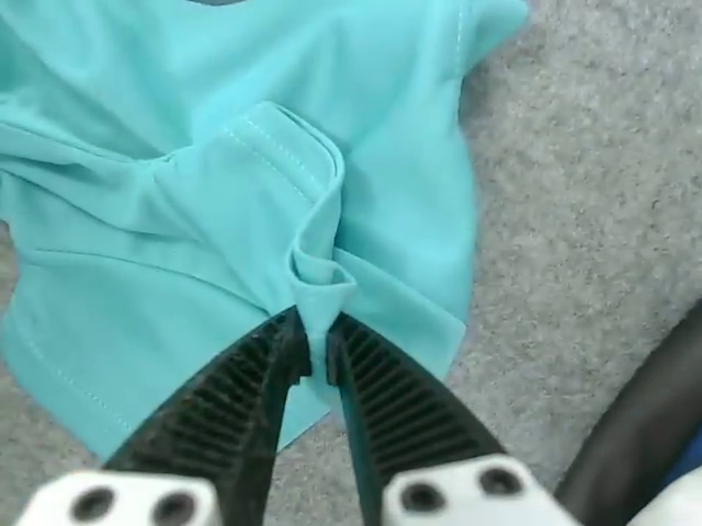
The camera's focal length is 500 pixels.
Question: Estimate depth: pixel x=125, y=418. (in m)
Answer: 0.185 meters

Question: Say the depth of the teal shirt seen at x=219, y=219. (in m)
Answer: 0.167 meters

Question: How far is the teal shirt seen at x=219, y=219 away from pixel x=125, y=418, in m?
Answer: 0.084 meters

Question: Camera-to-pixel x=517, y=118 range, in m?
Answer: 0.186 meters

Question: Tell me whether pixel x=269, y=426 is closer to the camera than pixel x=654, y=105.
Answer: Yes

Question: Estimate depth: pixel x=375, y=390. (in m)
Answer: 0.103 meters

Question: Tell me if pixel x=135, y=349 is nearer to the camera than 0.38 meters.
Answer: Yes

